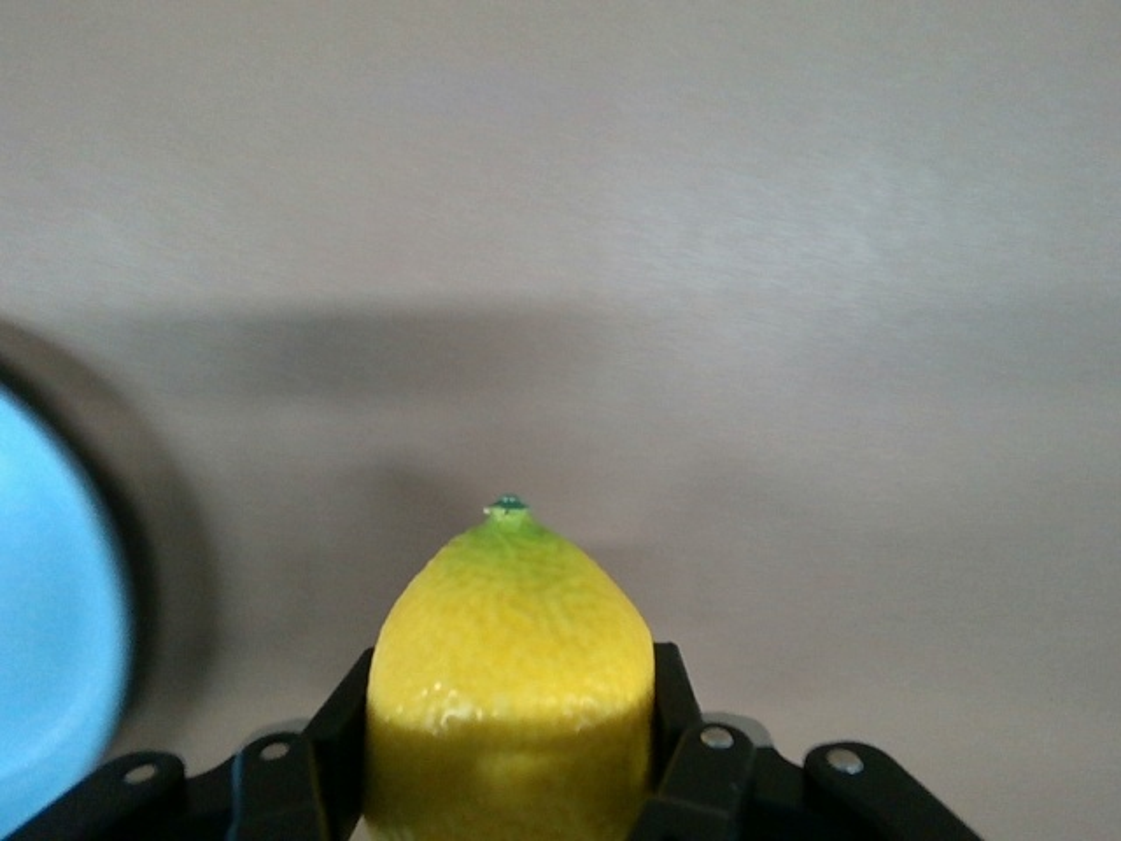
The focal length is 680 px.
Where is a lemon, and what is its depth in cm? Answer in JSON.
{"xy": [512, 692], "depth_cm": 10.7}
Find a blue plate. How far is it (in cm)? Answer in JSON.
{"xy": [63, 582], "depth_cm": 22.9}
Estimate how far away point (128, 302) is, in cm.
22.0
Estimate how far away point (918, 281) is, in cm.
21.7
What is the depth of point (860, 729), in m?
0.245
